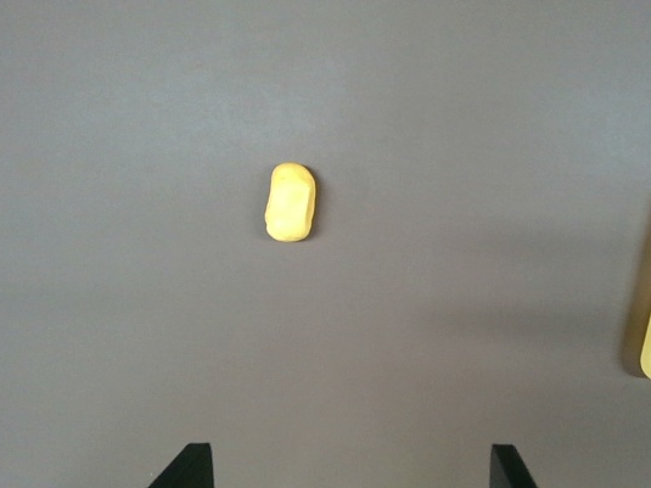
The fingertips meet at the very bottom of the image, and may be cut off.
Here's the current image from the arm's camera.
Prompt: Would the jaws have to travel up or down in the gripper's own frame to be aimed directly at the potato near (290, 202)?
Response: up

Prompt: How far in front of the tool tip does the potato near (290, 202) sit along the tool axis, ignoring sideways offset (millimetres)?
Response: 392

